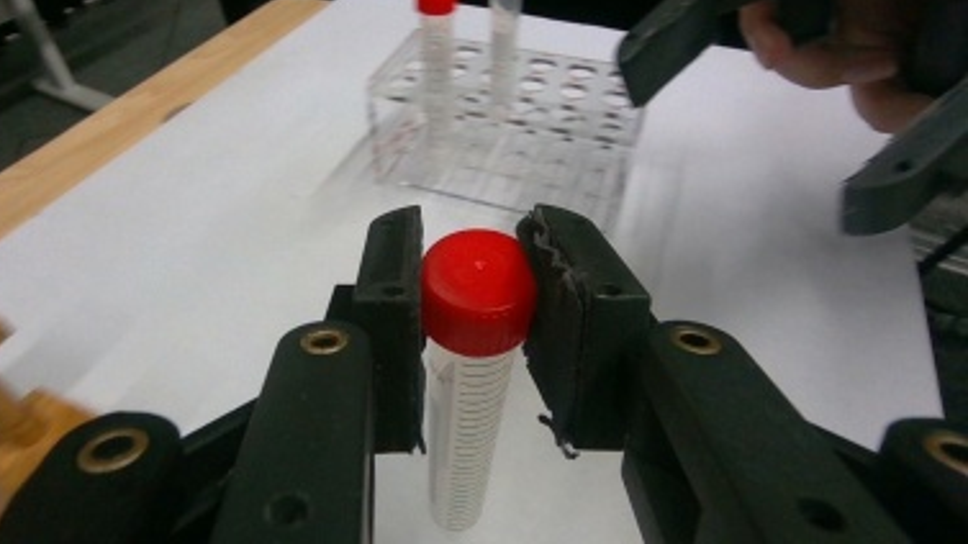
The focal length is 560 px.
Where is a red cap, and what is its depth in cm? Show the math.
Pixel: (478, 293)
Opposite edges: (478, 229), (478, 355)
Size in pixels = 355 - 229 = 126 px
True size ≈ 2.0 cm
Depth = focal length · true size / size in pixels = 560 · 2.0 / 126 = 8.9 cm
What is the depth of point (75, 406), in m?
0.247
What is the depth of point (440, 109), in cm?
31.9
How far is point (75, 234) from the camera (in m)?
0.347
